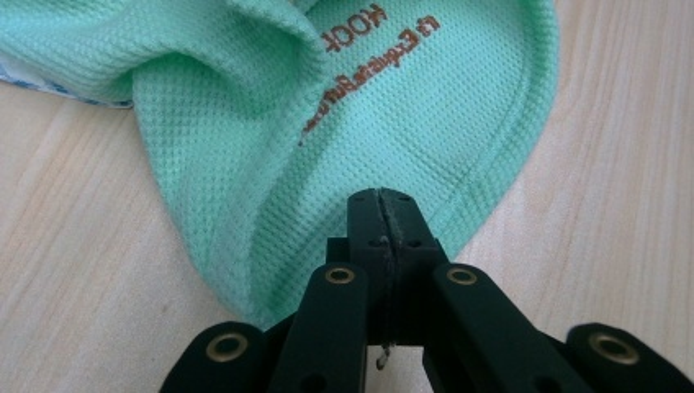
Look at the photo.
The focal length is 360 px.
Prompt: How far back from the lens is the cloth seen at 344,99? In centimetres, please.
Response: Depth: 10.7 cm.

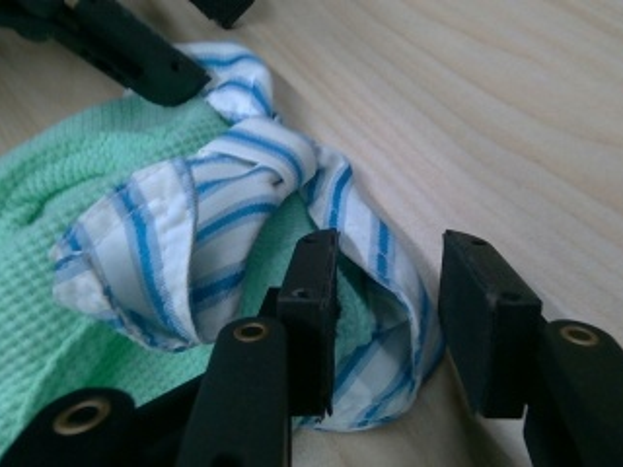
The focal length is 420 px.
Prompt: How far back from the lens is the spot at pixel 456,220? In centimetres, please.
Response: Depth: 12.2 cm.

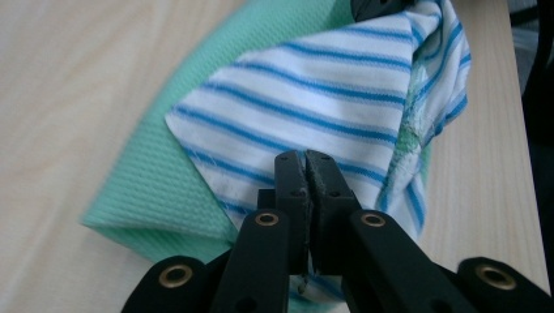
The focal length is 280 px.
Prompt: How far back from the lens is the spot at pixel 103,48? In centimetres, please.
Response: Depth: 16.1 cm.

